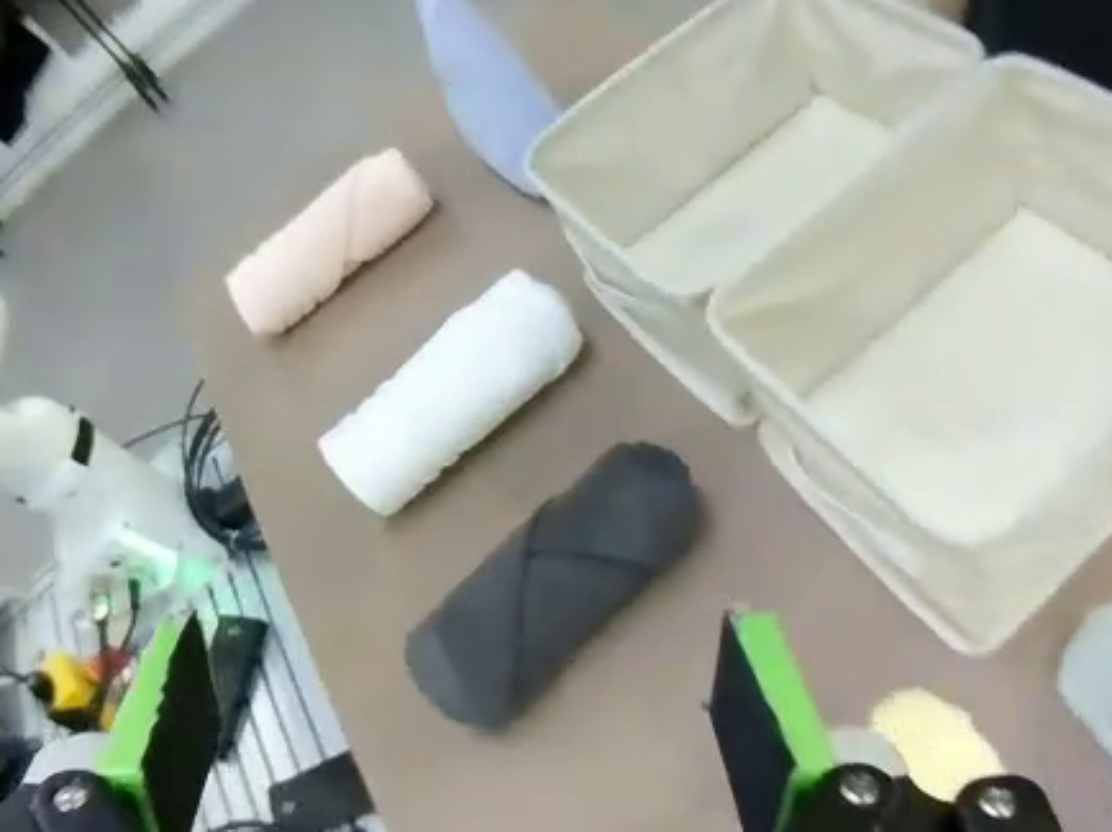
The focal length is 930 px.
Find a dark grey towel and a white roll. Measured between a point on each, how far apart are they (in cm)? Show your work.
Dark grey towel: at (600, 541), depth ≈ 53.6 cm
White roll: at (508, 344), depth ≈ 66.8 cm
Difference across the image ≈ 13.0 cm
Depth difference = 66.8 − 53.6 = 13.2 cm
Distance = √(difference across the image² + depth difference²) = √(13.0² + 13.2²) = 18.5 cm
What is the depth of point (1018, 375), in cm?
51.7
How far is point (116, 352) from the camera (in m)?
2.87
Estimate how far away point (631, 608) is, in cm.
57.7
